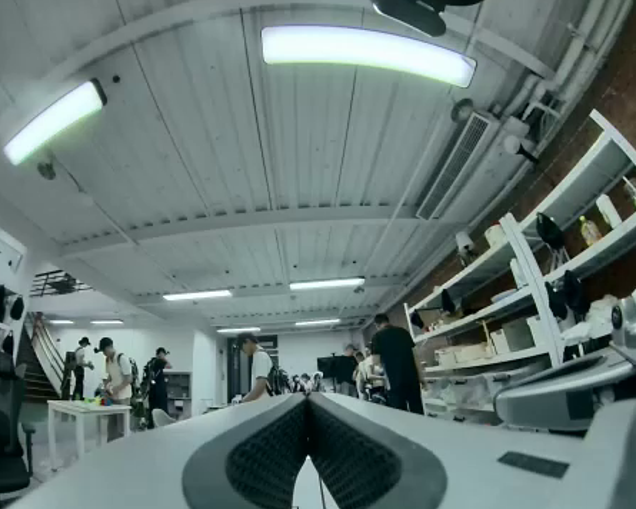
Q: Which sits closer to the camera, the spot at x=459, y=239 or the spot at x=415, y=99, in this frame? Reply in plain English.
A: In this photo, of the spot at x=459, y=239 and the spot at x=415, y=99, the one closer to the camera is the spot at x=415, y=99.
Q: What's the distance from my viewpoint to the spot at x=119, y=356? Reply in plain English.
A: The spot at x=119, y=356 is at a depth of 1.96 m.
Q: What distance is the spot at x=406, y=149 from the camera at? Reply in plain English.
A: The distance from the camera to the spot at x=406, y=149 comes out to 2.01 m.
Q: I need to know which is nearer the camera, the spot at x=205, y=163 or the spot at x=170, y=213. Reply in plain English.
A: Comparing how far the spot at x=205, y=163 and the spot at x=170, y=213 are from the camera, the nearer is the spot at x=205, y=163.
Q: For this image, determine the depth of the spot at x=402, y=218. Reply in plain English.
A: Looking through the camera, the spot at x=402, y=218 is about 2.60 m away.
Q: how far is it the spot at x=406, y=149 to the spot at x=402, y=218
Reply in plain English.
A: The spot at x=406, y=149 and the spot at x=402, y=218 are 0.85 m apart.
